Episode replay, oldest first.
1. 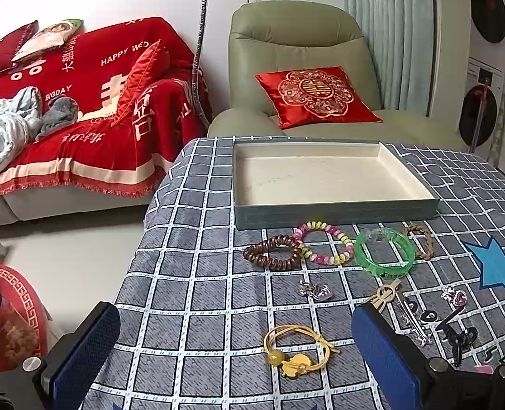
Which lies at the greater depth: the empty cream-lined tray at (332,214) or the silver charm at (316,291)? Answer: Farther: the empty cream-lined tray
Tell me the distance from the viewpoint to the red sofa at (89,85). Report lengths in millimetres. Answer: Around 1293 millimetres.
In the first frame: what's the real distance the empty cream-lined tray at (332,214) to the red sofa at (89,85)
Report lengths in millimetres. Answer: Roughly 1570 millimetres.
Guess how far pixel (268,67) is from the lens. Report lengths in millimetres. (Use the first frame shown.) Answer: Somewhere near 1211 millimetres.
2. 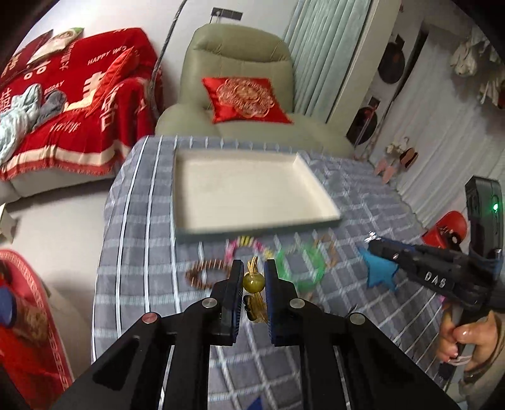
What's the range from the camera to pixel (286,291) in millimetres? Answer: 87 millimetres from the camera.
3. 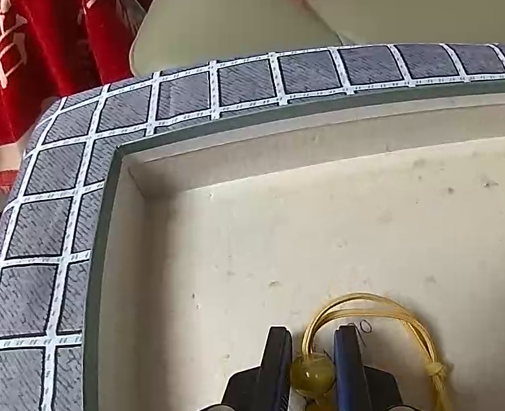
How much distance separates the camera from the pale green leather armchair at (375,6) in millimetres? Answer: Roughly 506 millimetres.
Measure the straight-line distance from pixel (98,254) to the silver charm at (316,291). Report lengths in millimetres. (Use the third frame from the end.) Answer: My estimate is 1110 millimetres.
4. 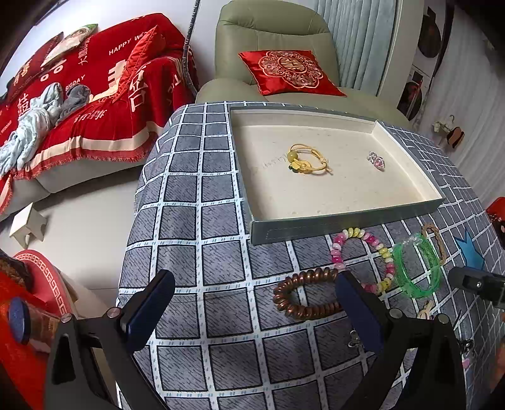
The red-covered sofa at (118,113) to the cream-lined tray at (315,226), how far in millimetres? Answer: approx 854 millimetres
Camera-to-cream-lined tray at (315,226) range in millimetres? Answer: Close to 154 millimetres.
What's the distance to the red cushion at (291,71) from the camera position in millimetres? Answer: Close to 680 millimetres.
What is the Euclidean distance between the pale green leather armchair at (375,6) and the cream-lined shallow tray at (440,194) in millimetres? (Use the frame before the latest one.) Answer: 457 millimetres
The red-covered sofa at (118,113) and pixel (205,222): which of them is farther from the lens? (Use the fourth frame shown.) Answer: The farther one is the red-covered sofa at (118,113).
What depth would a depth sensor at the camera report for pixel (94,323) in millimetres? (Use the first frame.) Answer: The depth is 79 millimetres.
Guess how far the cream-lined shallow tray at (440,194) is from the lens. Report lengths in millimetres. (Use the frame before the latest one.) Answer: Somewhere near 158 millimetres.
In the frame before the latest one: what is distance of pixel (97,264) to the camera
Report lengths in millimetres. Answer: It's about 133 millimetres away.
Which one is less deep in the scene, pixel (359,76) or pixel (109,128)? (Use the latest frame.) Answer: Pixel (109,128) is closer to the camera.
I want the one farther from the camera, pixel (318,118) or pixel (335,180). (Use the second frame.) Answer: Pixel (318,118) is further.
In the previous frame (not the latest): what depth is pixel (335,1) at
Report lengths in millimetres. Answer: It's roughly 546 millimetres from the lens.
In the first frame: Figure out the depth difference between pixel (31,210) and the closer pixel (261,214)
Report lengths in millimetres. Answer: It's 698 millimetres farther away.
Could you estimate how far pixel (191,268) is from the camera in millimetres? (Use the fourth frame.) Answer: 150 millimetres.
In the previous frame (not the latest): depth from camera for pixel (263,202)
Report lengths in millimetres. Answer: Roughly 171 millimetres.
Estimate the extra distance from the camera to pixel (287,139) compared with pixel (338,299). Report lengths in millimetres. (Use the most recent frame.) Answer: Close to 167 millimetres.
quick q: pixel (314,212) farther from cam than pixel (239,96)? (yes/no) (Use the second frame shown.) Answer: no
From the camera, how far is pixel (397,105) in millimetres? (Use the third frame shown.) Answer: Roughly 162 millimetres from the viewpoint.
